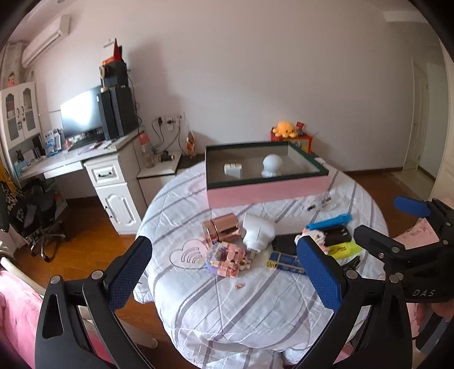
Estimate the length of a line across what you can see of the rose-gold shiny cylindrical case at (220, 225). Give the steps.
Real size ≈ 3.9 cm
Opposite edges: (218, 216), (225, 240)
Size in pixels = √((225 − 218)² + (240 − 216)²) = 25 px
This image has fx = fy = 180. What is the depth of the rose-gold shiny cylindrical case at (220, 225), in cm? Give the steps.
Distance from the camera = focal length × real size ÷ size in pixels = 180 × 3.9 ÷ 25 = 28.1 cm
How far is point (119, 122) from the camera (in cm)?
98.9
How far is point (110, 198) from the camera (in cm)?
104.8
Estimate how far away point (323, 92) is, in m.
1.28
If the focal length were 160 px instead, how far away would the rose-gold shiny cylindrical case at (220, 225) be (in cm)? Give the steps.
Distance from the camera = focal length × real size ÷ size in pixels = 160 × 3.9 ÷ 25 = 25.0 cm
